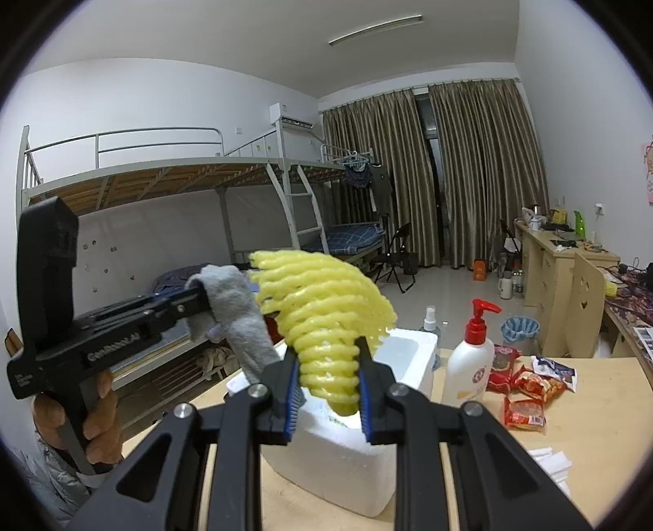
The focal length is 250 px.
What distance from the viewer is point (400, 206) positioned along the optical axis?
3.419 meters

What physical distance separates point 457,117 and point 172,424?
3715 mm

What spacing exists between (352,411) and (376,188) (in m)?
3.340

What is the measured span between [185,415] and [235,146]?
303.2 cm

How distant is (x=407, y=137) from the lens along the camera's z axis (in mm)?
3006

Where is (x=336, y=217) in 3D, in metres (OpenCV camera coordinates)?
(0.152, -1.006, 4.074)

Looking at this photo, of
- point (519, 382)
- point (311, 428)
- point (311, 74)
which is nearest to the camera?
point (311, 428)

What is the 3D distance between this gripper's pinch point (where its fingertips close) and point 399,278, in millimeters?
3150

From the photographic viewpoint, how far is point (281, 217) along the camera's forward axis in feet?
10.254

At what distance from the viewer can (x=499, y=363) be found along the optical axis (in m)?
0.330

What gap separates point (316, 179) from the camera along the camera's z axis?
3227 millimetres

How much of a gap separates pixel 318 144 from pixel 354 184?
5.021 ft

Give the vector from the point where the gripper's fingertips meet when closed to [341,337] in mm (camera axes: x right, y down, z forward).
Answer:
(5, -12, -26)

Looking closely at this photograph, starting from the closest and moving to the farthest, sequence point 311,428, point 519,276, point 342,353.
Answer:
point 342,353, point 311,428, point 519,276

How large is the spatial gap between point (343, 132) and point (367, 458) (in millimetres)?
4152

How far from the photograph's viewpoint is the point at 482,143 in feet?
8.091

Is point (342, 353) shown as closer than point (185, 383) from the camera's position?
Yes

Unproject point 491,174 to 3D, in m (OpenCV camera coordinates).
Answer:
(2.129, -1.341, 2.508)

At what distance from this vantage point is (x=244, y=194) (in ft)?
8.659

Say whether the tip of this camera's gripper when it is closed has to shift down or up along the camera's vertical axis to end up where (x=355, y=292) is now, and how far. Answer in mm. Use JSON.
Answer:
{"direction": "up", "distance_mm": 30}

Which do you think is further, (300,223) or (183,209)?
(300,223)

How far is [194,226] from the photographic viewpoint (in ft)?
7.128

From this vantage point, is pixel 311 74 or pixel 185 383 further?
pixel 311 74

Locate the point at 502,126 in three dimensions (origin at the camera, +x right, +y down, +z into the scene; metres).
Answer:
(2.276, -1.966, 2.185)

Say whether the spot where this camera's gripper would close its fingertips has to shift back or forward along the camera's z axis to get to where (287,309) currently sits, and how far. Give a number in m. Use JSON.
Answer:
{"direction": "back", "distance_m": 0.019}

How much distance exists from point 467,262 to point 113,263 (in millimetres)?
4016

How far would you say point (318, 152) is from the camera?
12.037ft
